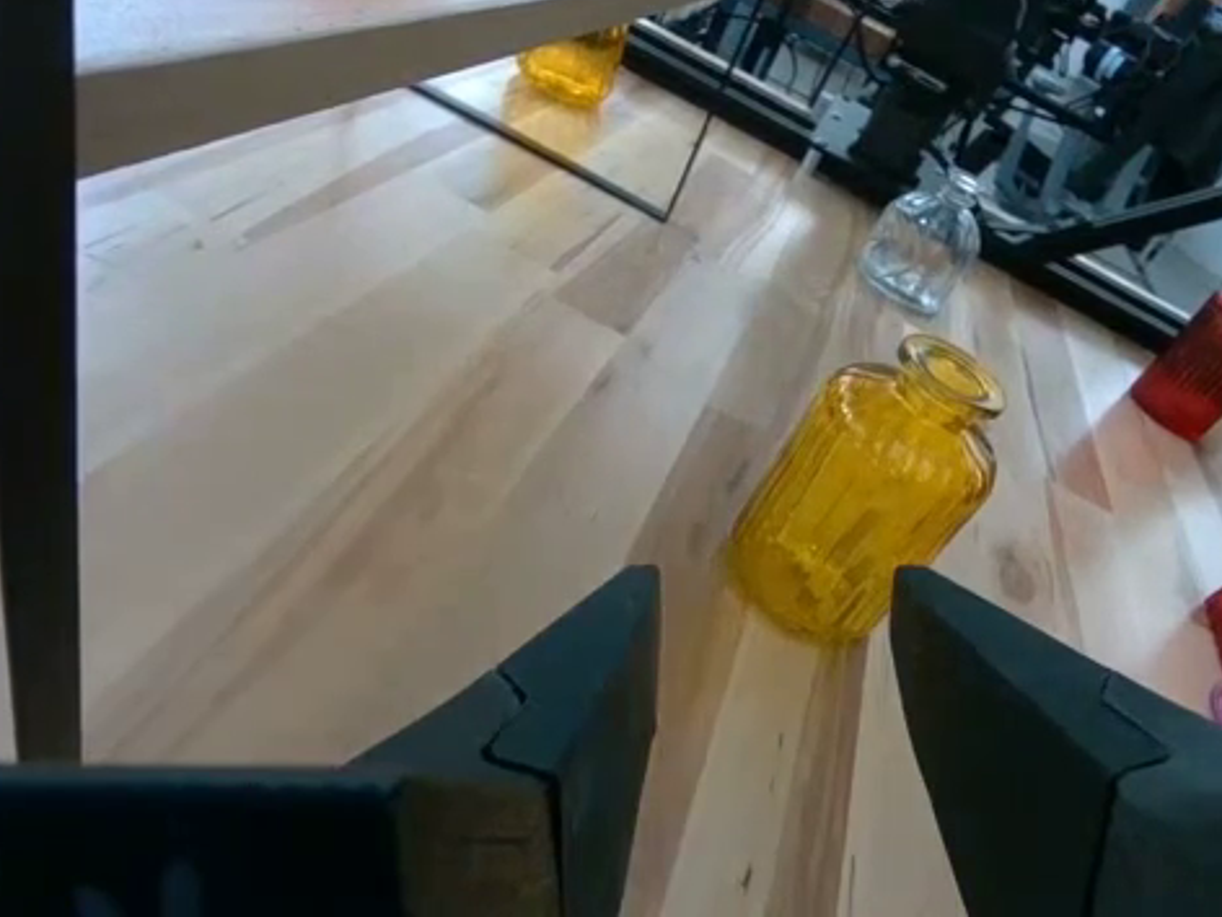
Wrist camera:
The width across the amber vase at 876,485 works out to 5.9 centimetres.
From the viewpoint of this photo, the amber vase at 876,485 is 24.9 centimetres away.
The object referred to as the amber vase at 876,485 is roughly 10.3 centimetres long.
